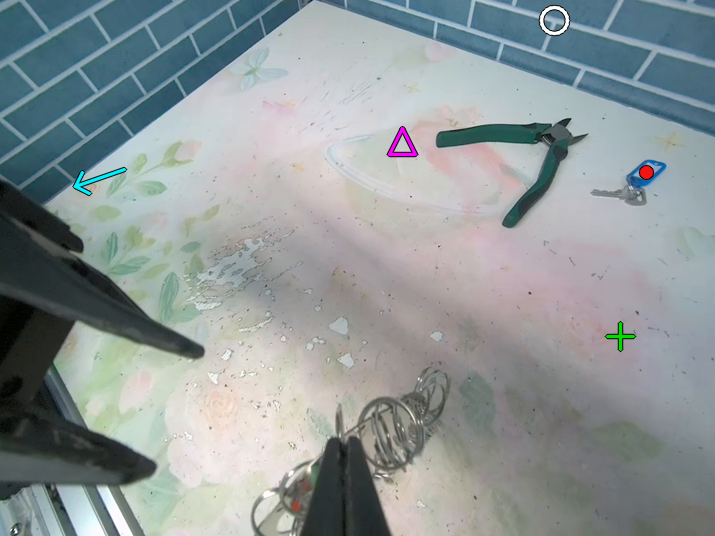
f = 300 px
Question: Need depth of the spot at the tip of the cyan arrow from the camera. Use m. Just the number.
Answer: 0.459

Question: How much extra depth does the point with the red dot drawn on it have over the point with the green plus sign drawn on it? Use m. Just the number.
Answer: 0.080

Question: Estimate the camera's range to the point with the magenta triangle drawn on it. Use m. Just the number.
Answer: 0.438

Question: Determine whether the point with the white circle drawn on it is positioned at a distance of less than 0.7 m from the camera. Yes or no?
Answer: yes

